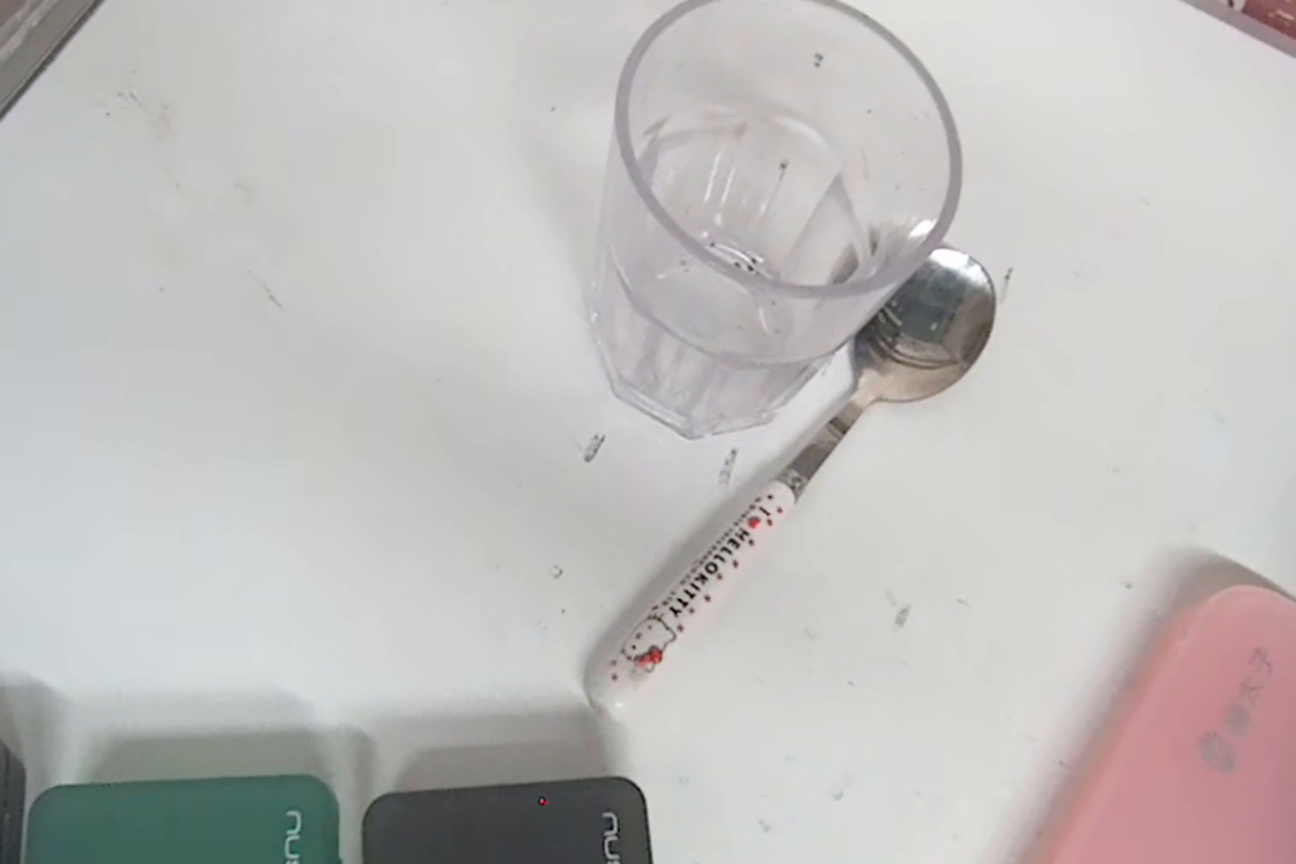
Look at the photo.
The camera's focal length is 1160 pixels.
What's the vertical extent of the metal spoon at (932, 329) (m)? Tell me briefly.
Its top is 0.026 m up.
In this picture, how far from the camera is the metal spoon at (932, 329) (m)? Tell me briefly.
It's about 0.340 m away.
